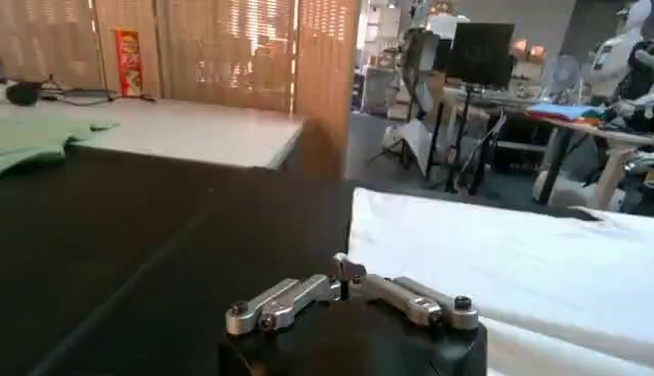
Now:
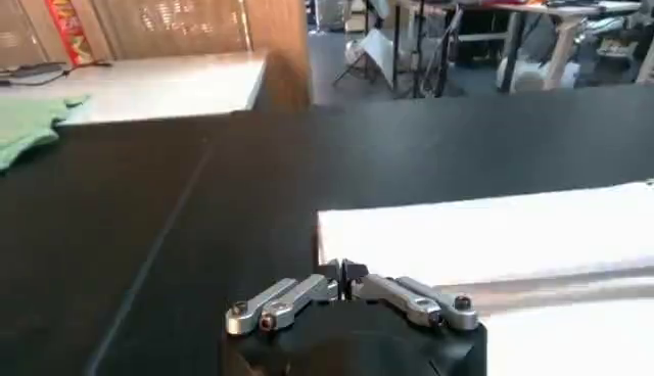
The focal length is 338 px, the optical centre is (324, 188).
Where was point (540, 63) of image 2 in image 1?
[583, 183]
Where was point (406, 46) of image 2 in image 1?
[444, 140]
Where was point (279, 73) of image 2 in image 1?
[315, 141]
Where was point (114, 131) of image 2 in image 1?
[124, 162]
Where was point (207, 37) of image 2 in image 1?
[254, 95]
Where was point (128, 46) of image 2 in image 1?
[178, 88]
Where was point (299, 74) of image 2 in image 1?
[335, 146]
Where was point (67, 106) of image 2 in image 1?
[91, 129]
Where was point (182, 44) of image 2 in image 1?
[228, 96]
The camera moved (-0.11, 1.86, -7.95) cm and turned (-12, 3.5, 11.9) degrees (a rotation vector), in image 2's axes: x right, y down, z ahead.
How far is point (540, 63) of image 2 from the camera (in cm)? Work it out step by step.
In image 1: (583, 183)
Lens distortion: small
Without the rotation = (583, 183) rotated by (12, -3.5, -11.9) degrees = (548, 61)
Parallax in x = 548 - 540 = 8 px, too small to triangulate
Depth ≈ 265.4 cm
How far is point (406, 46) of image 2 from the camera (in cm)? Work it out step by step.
In image 1: (444, 140)
Lens distortion: small
Without the rotation = (444, 140) rotated by (12, -3.5, -11.9) degrees = (407, 43)
Parallax in y = 43 - 46 = -3 px, too small to triangulate
Depth ≈ 338.4 cm
